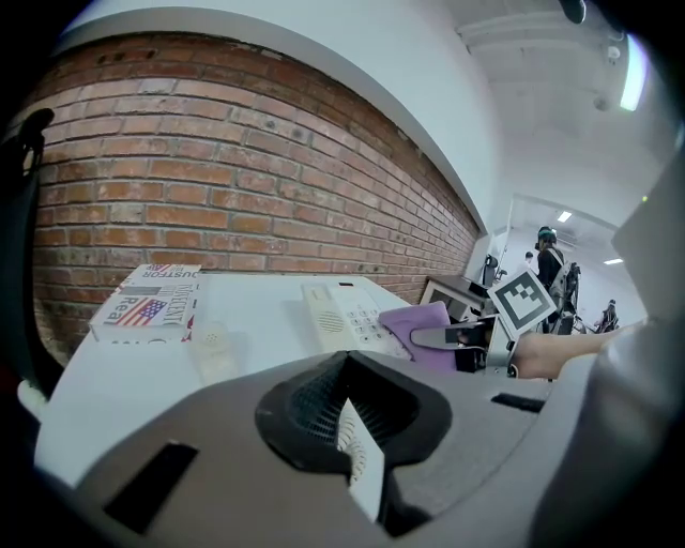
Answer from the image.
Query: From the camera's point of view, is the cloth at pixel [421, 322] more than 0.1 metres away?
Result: yes
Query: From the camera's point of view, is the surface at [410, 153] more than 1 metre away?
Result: no
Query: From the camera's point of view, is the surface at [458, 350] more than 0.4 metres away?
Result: no
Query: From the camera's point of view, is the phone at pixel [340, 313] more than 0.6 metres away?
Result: no
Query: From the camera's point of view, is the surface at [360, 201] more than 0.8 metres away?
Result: no
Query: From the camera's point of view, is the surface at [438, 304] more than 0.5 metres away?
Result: no
